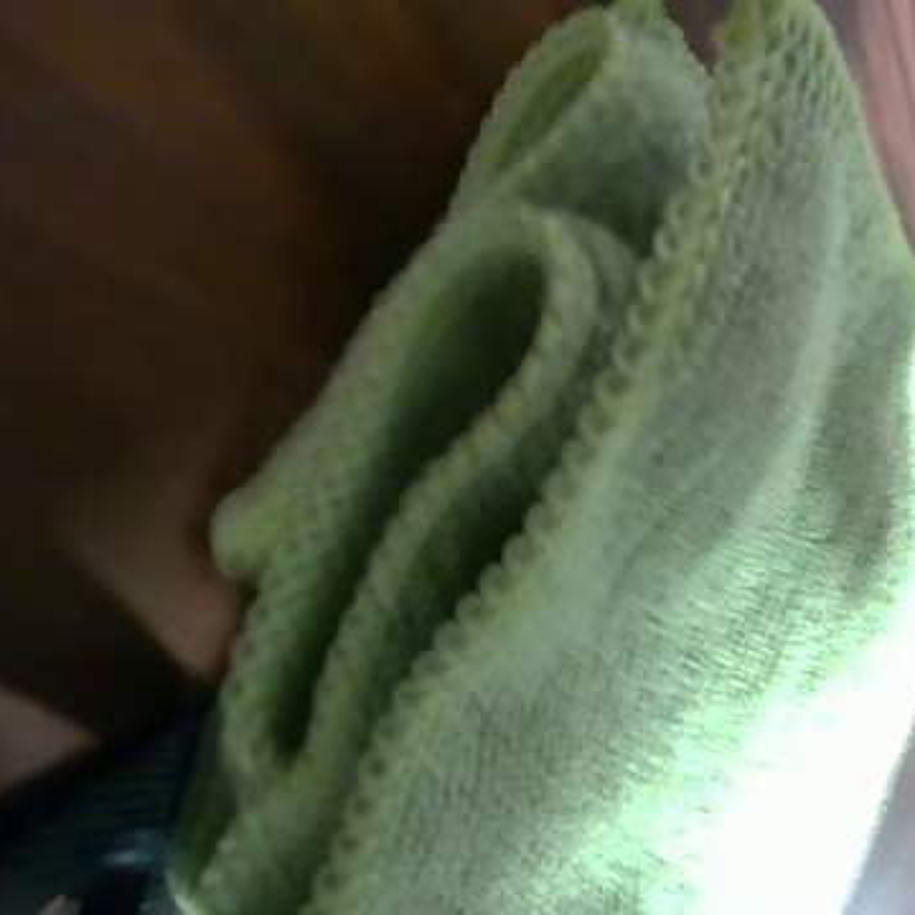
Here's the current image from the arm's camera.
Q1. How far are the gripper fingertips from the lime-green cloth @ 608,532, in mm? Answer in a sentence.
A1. The lime-green cloth @ 608,532 is located 28mm from the end effector's fingertips.

